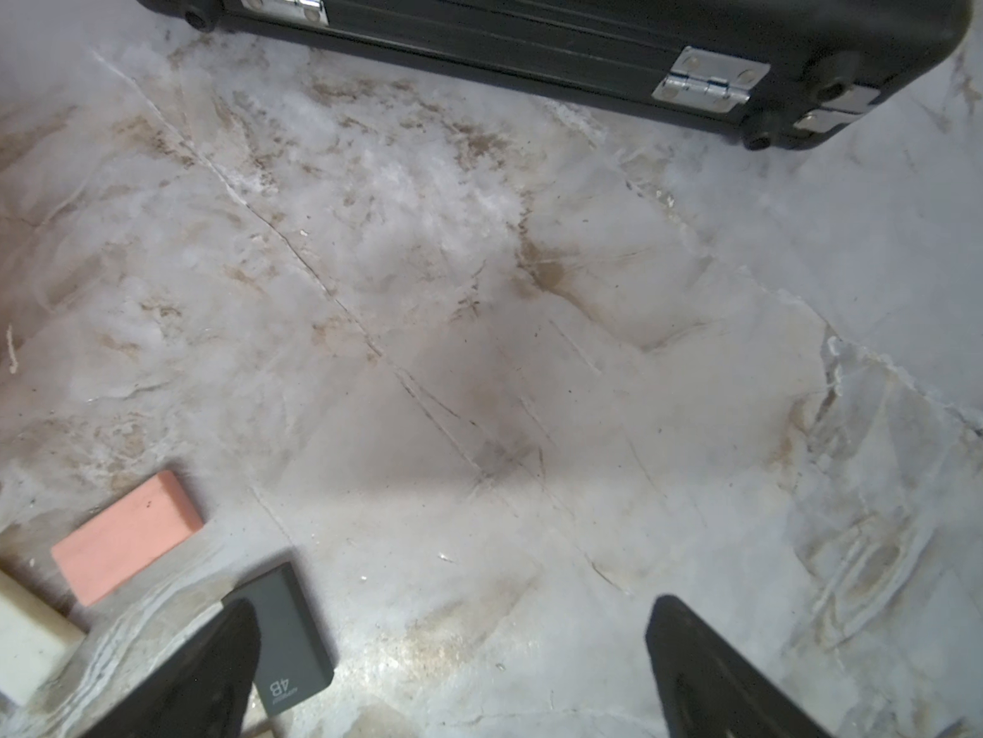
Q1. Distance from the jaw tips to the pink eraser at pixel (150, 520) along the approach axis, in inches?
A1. roughly 2.2 in

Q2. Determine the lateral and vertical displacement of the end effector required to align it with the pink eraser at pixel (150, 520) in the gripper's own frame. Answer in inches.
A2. left: 4.5 in, down: 1.0 in

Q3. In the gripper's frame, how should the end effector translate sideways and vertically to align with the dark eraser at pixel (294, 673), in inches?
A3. left: 2.4 in, down: 2.8 in

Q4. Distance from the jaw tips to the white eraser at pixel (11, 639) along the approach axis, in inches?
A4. roughly 1.3 in

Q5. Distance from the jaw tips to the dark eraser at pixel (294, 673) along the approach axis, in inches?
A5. roughly 1.2 in

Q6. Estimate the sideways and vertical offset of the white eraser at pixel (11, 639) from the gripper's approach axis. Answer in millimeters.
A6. left: 158 mm, down: 57 mm

